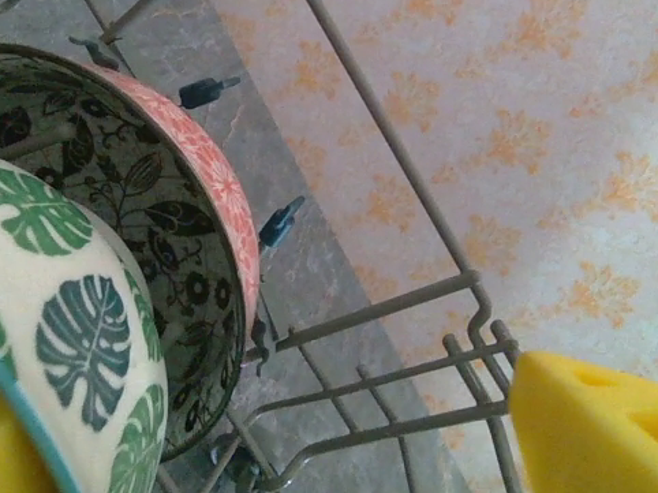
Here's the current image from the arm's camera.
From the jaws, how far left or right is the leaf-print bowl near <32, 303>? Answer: Roughly 3.4 cm left.
